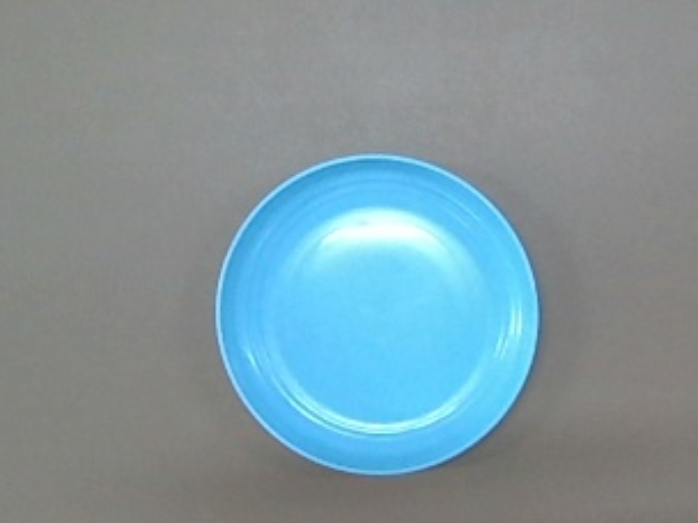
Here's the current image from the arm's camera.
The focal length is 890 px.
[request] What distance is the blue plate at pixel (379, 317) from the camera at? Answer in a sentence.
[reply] From where the picture was taken, the blue plate at pixel (379, 317) is about 0.564 m away.
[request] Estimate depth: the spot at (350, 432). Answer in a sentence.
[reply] The depth at the spot at (350, 432) is 0.565 m.
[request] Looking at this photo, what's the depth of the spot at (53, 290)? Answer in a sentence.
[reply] The spot at (53, 290) is at a depth of 0.596 m.
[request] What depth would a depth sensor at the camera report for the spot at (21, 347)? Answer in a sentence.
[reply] The spot at (21, 347) has a depth from the camera of 0.599 m.
